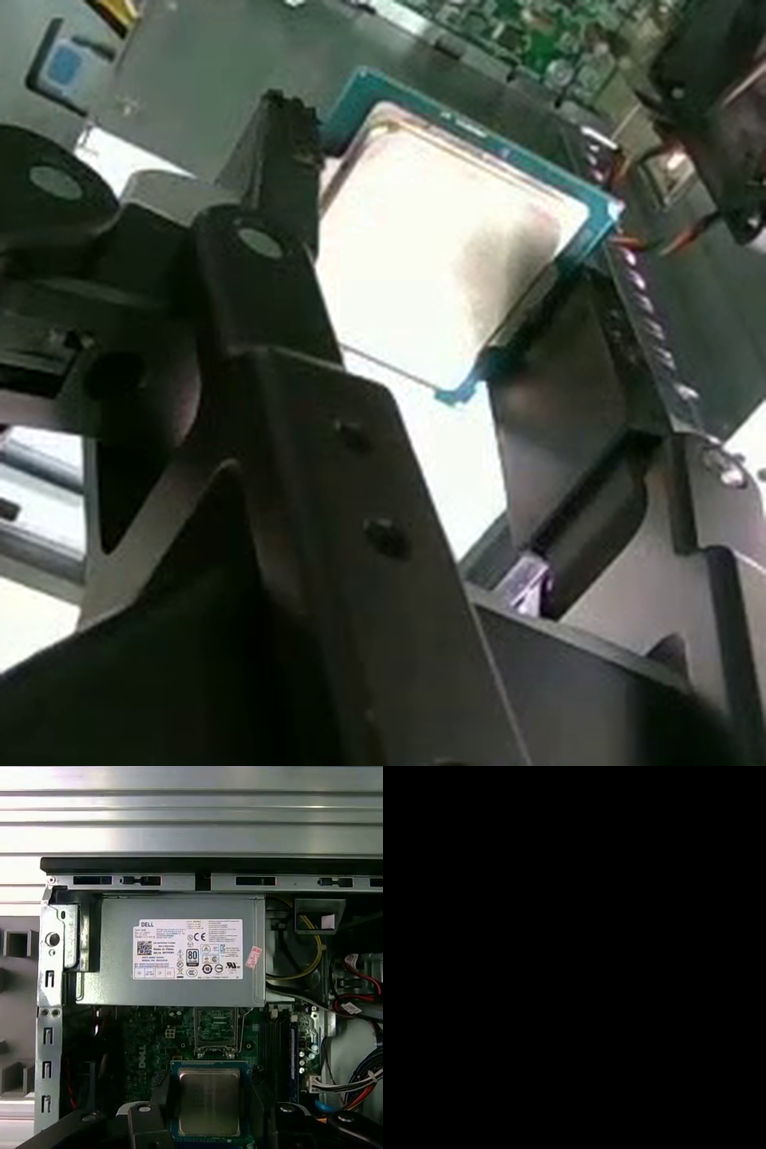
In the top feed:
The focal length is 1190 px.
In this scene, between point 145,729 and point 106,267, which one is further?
point 106,267

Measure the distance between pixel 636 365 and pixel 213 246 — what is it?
0.181ft

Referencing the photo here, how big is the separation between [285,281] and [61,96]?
0.285 meters

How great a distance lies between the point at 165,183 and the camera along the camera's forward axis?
0.408ft

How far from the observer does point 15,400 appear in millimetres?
106

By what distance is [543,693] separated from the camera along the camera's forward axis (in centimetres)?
8.7

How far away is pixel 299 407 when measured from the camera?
9.0cm

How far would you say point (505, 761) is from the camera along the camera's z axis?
0.231 feet

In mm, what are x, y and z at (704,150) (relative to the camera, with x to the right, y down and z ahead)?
(71, -52, 262)

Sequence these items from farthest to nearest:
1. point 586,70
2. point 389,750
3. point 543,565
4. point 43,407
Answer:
point 586,70 → point 543,565 → point 43,407 → point 389,750

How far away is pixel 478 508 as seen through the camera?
264 mm

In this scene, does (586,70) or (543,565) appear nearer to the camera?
(543,565)

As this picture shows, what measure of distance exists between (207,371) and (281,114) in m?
0.056

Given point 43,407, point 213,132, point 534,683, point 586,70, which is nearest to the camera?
point 534,683

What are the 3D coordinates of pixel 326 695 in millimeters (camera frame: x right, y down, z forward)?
(-3, 18, 69)

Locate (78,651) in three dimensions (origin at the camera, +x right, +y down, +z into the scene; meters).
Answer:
(-0.018, 0.016, 0.072)

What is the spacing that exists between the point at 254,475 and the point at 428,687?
0.85 inches

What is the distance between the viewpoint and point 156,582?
0.317ft

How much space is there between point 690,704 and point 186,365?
0.168ft

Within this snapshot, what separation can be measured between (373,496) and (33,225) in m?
0.039

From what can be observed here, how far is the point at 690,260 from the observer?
11.62 inches

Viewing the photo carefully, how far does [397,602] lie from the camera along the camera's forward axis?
0.077 meters

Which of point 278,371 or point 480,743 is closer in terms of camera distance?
point 480,743
